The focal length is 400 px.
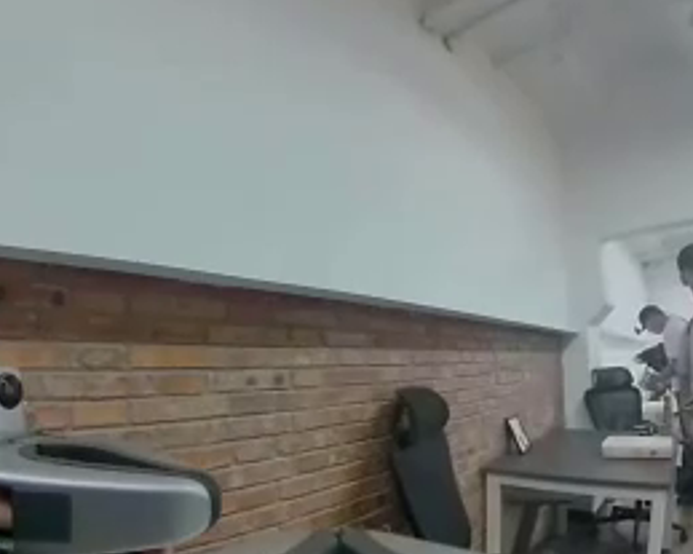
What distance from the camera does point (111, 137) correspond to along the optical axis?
70.8 cm

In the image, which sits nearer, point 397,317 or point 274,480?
point 274,480

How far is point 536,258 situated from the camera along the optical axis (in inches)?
87.33

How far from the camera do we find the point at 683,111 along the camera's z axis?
2398 mm

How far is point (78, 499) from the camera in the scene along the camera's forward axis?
121 millimetres

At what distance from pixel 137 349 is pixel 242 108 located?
61.2cm

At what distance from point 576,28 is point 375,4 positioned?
4.750 ft

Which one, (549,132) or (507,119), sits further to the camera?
(549,132)

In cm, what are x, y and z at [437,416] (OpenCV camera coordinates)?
(31.0, 46.3, 129.0)

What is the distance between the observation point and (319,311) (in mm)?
1181

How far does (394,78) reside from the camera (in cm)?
148.1

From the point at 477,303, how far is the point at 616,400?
1.81m

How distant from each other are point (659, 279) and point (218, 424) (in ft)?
19.52

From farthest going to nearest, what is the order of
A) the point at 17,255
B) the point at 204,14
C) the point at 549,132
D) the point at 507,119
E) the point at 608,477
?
the point at 549,132 → the point at 507,119 → the point at 608,477 → the point at 204,14 → the point at 17,255

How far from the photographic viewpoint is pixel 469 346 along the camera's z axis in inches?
69.72

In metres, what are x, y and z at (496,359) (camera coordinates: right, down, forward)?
(0.758, 0.406, 1.944)

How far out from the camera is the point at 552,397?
2.49 meters

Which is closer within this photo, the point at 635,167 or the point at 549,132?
the point at 635,167

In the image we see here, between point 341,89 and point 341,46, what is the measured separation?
18.7 centimetres

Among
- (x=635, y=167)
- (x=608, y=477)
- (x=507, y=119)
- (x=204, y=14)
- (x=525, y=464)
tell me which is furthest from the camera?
(x=635, y=167)

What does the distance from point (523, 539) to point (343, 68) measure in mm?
1768

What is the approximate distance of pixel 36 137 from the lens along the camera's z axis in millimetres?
605

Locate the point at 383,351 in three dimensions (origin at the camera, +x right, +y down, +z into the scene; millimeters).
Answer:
(128, 252, 1348)
